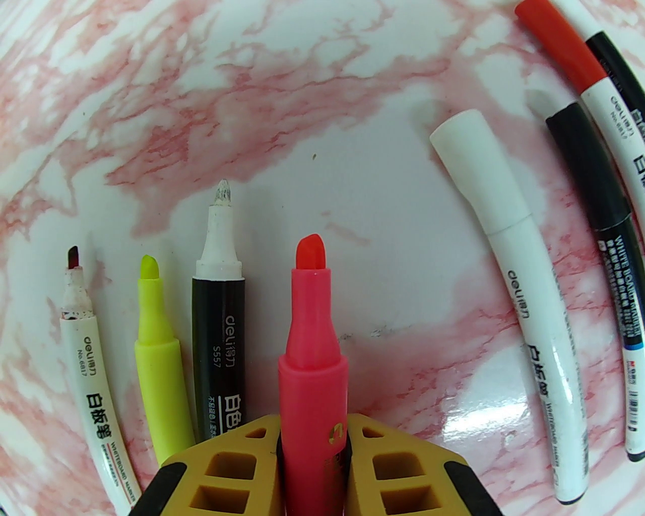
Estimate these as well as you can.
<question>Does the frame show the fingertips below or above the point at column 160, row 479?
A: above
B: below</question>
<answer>A: above</answer>
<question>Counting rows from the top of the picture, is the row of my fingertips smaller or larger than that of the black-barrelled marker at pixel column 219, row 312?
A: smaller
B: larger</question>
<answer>B: larger</answer>
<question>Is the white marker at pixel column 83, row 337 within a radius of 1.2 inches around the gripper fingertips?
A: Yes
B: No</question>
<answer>B: No</answer>
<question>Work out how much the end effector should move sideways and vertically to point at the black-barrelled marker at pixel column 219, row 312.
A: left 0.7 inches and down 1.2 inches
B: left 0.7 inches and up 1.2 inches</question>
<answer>B: left 0.7 inches and up 1.2 inches</answer>
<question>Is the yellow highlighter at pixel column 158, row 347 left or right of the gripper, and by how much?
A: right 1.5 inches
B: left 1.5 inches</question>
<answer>B: left 1.5 inches</answer>
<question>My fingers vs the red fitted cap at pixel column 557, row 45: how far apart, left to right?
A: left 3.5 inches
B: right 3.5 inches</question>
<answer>B: right 3.5 inches</answer>
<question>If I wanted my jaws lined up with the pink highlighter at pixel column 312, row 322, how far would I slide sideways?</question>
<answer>Right 0.2 inches</answer>
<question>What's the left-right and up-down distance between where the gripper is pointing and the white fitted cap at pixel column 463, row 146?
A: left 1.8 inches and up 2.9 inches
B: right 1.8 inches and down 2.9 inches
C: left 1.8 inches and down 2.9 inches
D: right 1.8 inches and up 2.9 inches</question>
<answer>D: right 1.8 inches and up 2.9 inches</answer>
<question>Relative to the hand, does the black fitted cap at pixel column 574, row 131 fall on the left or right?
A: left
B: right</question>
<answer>B: right</answer>
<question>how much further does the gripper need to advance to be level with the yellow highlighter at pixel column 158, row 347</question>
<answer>0.3 inches</answer>
